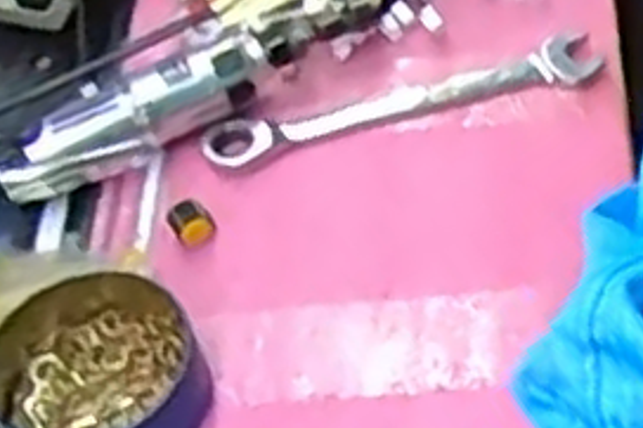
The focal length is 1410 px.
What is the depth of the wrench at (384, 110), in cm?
75.1
